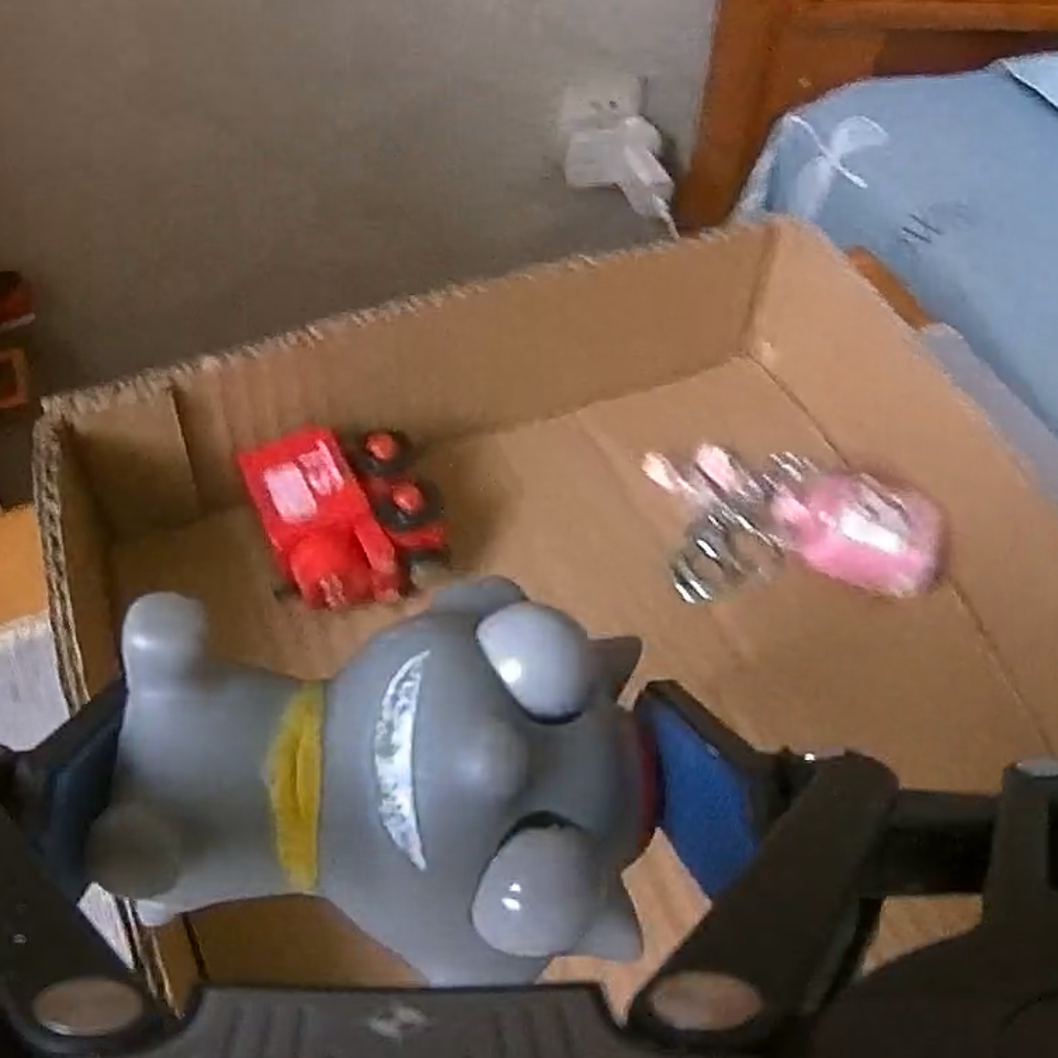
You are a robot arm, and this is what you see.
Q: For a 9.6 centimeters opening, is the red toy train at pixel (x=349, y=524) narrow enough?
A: yes
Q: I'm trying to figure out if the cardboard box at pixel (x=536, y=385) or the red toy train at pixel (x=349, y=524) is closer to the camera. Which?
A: the red toy train
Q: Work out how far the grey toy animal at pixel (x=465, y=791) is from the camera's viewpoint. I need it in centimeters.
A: ~11.0 centimeters
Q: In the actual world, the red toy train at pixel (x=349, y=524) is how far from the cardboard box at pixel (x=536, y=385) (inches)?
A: ~3.5 inches
